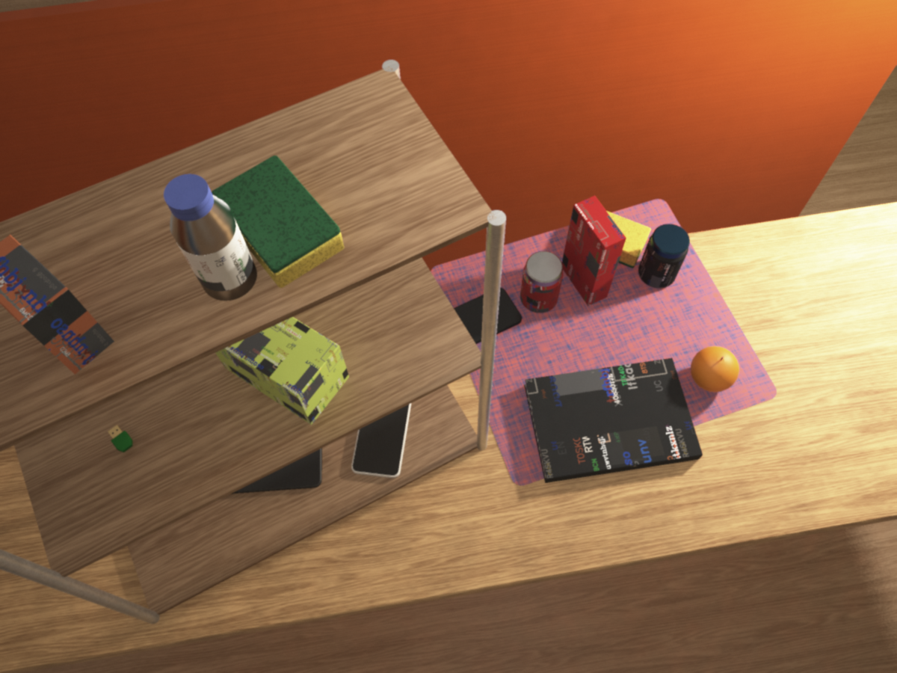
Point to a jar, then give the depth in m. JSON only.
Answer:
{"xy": [541, 282], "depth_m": 1.166}

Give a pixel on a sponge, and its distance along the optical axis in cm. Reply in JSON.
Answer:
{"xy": [280, 220], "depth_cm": 61.2}

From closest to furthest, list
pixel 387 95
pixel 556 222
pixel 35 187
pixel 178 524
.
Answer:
1. pixel 387 95
2. pixel 178 524
3. pixel 35 187
4. pixel 556 222

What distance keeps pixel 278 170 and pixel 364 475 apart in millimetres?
595

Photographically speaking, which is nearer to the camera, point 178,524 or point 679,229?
point 178,524

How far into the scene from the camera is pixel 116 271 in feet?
2.059

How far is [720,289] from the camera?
1266mm

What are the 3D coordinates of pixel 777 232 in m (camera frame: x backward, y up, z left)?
(-1.315, 0.176, -0.555)

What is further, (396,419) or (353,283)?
(396,419)

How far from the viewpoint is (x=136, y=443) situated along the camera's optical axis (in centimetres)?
85.7

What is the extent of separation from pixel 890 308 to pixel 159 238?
44.17 inches

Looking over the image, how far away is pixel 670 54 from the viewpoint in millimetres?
1385

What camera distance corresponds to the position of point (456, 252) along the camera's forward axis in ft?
6.022

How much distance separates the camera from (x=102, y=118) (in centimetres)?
130.0

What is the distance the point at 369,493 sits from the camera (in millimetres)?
1114

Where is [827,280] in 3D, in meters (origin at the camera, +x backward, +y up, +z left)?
(-1.271, 0.092, -0.618)

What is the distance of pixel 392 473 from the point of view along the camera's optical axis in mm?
1118

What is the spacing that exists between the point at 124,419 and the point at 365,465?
1.190 feet

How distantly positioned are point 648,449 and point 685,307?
26.2 cm
